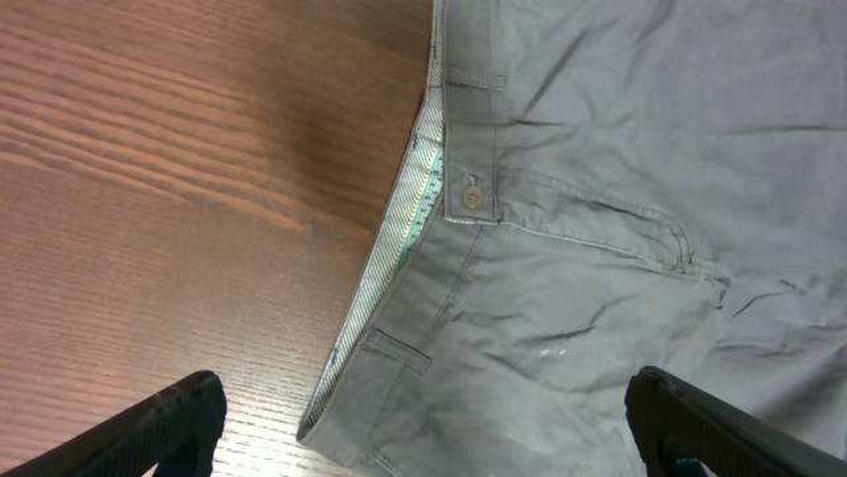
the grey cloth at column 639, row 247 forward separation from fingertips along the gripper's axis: 8.6 in
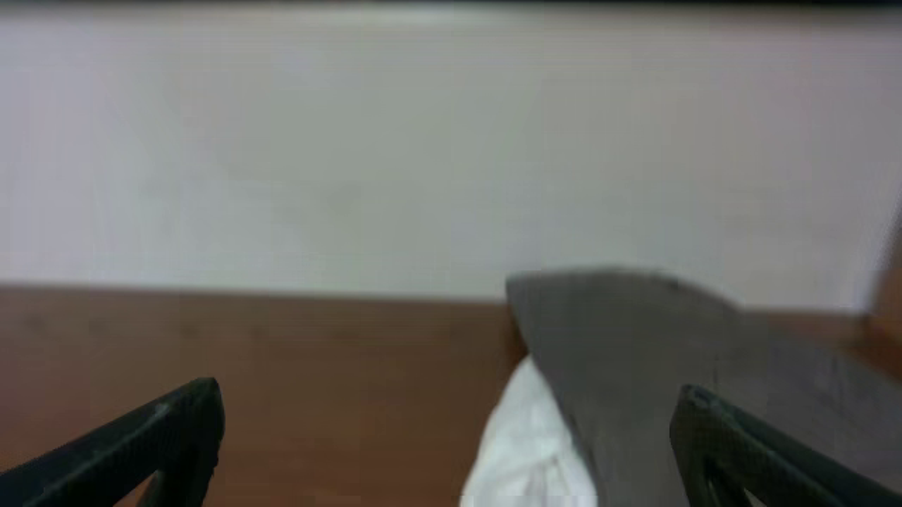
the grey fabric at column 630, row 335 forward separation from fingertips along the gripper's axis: 11.2 in
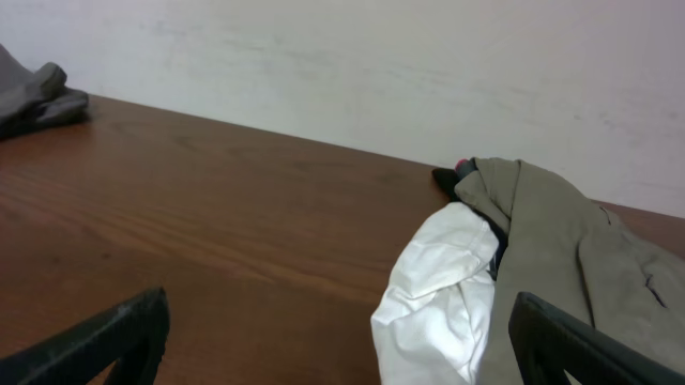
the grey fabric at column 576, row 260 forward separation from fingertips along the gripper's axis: 8.6 in
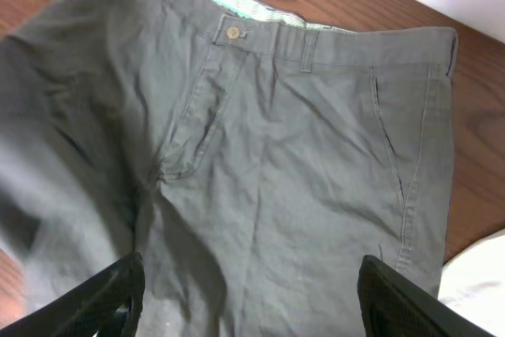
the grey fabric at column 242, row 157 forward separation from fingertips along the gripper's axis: 9.4 in
